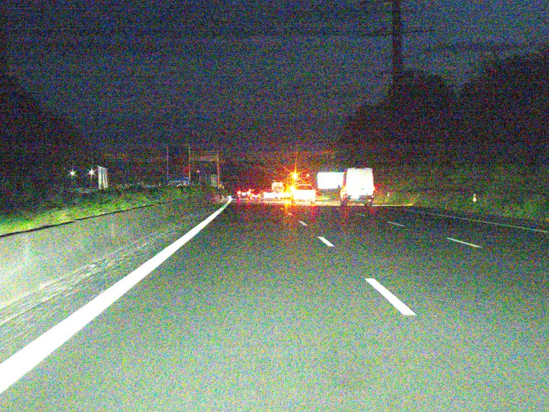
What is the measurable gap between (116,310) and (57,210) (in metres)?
7.16

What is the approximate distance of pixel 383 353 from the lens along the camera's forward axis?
43.0ft

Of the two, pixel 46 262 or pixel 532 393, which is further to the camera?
pixel 46 262

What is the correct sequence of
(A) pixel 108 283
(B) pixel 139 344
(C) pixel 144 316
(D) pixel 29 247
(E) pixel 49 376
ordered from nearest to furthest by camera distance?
1. (E) pixel 49 376
2. (B) pixel 139 344
3. (C) pixel 144 316
4. (D) pixel 29 247
5. (A) pixel 108 283

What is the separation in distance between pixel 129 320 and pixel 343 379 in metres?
5.04

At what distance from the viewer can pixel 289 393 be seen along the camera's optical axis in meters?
10.6

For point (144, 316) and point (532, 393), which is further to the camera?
point (144, 316)

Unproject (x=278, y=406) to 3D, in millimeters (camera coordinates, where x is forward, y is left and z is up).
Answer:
(10023, -27, -1352)

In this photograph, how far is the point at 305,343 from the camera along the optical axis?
546 inches

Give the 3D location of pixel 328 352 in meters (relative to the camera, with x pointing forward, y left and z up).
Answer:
(13.29, -0.48, -1.31)

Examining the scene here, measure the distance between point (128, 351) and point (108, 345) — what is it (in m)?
0.62

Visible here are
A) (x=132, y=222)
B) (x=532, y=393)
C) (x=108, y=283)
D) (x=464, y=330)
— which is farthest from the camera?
(x=132, y=222)

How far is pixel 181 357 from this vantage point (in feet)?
41.5

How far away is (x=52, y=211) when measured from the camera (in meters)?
25.1

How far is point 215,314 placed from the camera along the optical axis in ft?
55.0

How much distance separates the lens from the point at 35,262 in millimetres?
20079

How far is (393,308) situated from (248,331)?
3.19 m

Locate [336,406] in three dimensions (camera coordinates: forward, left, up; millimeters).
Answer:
(10088, -425, -1356)

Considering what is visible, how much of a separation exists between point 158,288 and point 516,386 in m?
10.2

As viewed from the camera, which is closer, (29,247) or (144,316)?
(144,316)

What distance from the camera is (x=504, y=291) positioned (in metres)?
20.2

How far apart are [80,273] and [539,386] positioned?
13.4m

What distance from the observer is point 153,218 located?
40192 millimetres
